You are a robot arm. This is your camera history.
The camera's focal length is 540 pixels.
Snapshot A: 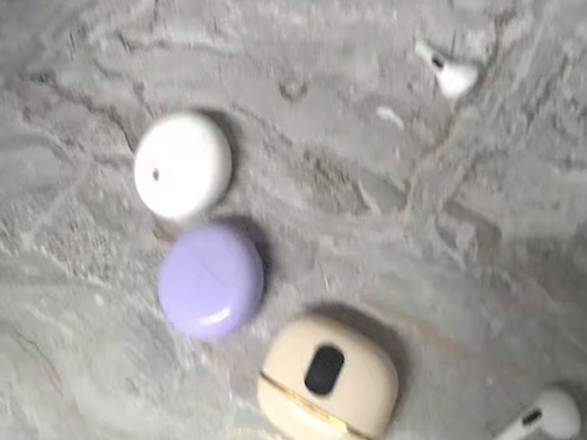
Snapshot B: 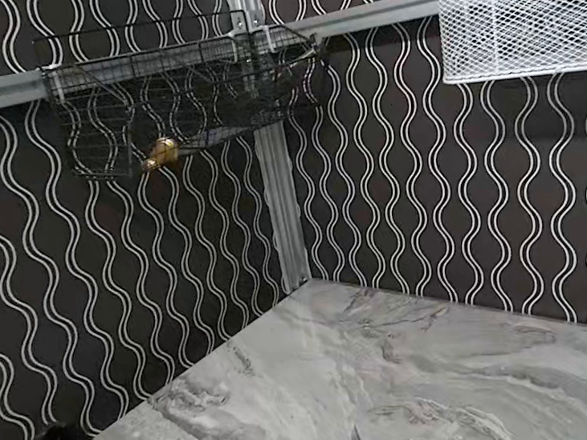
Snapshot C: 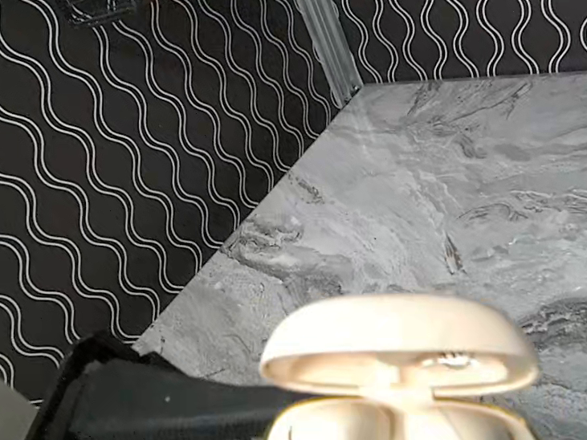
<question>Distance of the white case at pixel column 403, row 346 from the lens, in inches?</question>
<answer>3.8 inches</answer>
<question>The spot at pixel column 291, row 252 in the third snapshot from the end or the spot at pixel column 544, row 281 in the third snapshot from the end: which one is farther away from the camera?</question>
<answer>the spot at pixel column 291, row 252 in the third snapshot from the end</answer>
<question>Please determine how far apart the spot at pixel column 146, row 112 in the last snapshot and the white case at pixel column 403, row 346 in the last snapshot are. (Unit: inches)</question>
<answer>24.1 inches</answer>
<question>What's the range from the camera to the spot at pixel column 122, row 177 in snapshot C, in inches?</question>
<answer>25.3 inches</answer>
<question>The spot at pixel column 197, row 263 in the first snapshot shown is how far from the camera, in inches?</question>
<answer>9.4 inches</answer>
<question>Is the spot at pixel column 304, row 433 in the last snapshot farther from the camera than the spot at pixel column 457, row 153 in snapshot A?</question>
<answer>nope</answer>
